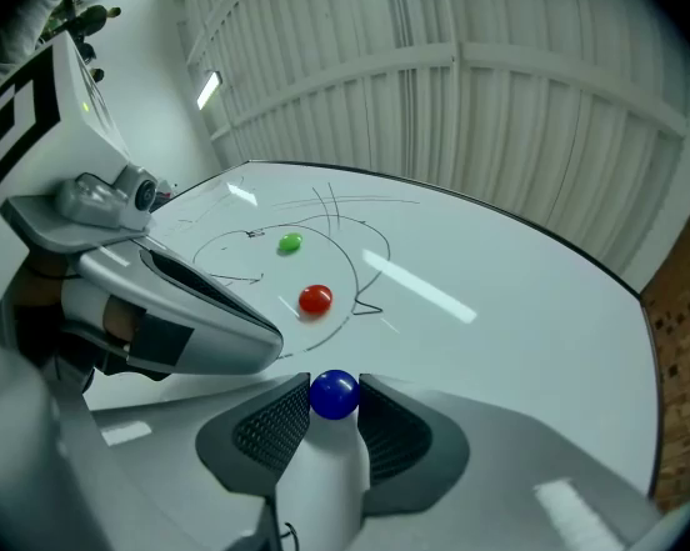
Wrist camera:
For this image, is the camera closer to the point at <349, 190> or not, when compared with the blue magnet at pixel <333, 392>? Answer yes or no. No.
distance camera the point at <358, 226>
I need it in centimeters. 23.9
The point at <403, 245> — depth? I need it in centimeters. 20.7
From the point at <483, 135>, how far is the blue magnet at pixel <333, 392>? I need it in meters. 1.538
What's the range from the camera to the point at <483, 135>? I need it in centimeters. 90.0
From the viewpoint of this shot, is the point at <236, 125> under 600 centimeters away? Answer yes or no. Yes.
